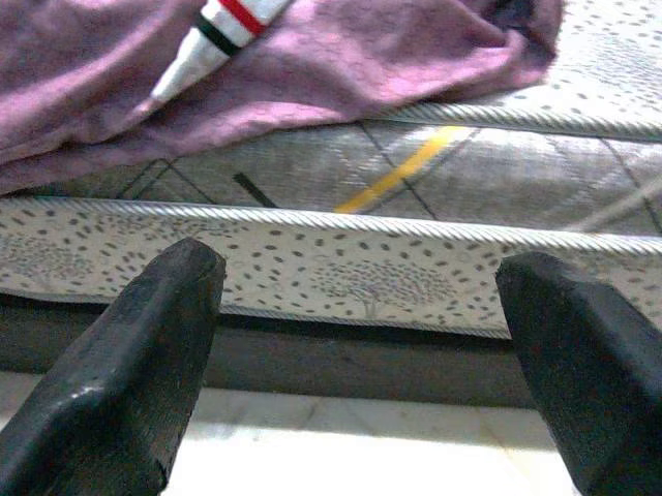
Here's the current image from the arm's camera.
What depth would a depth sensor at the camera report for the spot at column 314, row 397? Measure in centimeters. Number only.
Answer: 56.8
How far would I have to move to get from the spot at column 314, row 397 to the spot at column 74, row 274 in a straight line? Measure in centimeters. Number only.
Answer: 33.8
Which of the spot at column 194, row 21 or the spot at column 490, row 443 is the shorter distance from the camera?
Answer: spot at column 194, row 21
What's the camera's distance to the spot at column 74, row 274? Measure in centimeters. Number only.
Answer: 36.6
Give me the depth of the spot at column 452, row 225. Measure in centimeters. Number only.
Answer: 27.7
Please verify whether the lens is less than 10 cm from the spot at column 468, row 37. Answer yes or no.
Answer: no
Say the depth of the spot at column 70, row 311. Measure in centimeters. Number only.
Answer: 41.1
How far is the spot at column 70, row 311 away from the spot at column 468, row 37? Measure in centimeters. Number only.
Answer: 41.8
